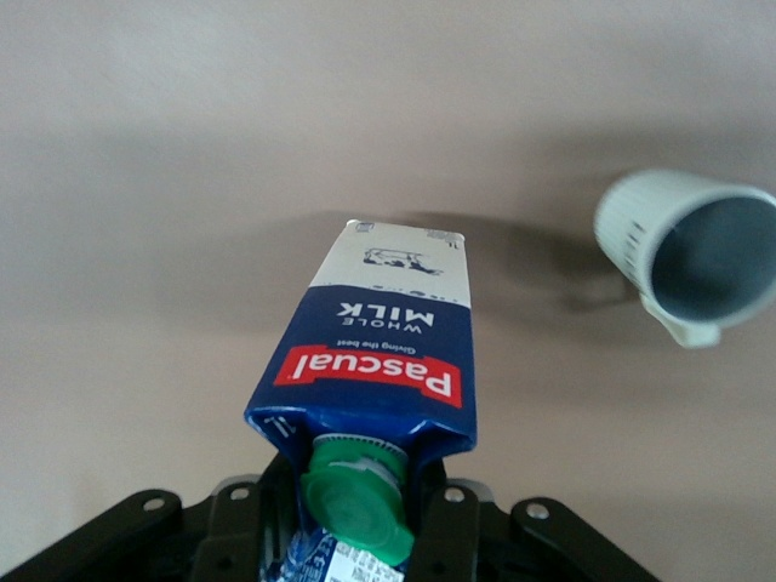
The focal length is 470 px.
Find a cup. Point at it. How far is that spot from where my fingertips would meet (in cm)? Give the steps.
Where the fingertips would meet: at (362, 473), depth ≈ 16.4 cm
Cup: at (691, 239), depth ≈ 33.5 cm
Forward = object depth − fingertip depth = 33.5 − 16.4 = 17.1 cm
Right of the fingertips ≈ 22.6 cm
Down from the fingertips ≈ -10.3 cm
Total distance = √(forward² + right² + down²) = √(17.1² + 22.6² + (-10.3)²) = 30.2 cm
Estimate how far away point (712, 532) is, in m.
0.464
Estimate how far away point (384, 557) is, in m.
0.128
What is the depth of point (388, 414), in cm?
12.2
